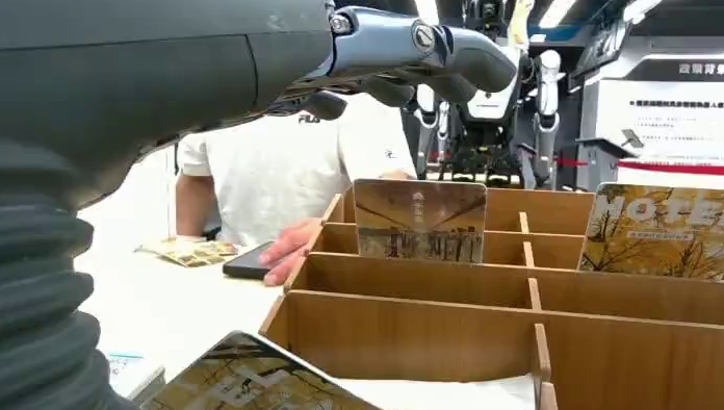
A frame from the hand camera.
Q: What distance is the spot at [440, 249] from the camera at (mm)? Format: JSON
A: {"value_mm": 164}
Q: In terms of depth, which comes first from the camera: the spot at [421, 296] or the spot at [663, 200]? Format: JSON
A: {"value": "spot at [663, 200]"}
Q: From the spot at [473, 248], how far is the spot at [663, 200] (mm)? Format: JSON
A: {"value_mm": 64}
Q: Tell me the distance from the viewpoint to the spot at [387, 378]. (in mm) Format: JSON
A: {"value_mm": 155}
